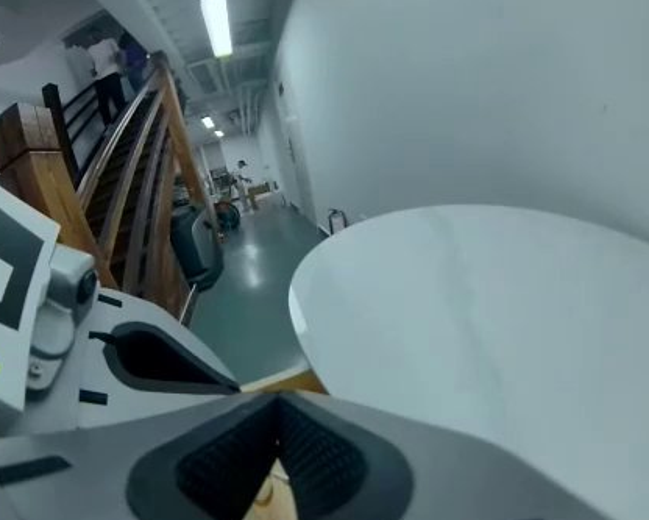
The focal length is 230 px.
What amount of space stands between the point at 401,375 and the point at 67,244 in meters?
0.802

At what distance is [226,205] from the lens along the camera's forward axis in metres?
3.460

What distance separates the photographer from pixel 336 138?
157.6 centimetres

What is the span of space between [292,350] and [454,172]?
109.7cm

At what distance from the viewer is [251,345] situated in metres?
1.272

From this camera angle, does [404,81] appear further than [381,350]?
Yes

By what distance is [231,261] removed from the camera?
7.741 feet

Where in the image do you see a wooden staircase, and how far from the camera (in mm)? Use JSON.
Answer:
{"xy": [117, 166], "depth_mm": 1613}

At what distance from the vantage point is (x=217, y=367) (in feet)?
0.466

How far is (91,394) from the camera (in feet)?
0.208

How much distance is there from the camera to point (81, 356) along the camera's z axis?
2.76 inches

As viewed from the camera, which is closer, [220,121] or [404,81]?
[404,81]

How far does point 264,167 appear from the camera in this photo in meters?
4.213

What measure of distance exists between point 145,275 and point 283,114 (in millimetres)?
2709

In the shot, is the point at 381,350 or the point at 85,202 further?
the point at 85,202

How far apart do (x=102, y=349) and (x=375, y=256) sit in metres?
0.332

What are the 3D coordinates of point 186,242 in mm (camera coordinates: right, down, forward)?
(-1095, -147, 1678)

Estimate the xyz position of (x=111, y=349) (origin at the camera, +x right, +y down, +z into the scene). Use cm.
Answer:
(-11.0, 4.7, 8.8)
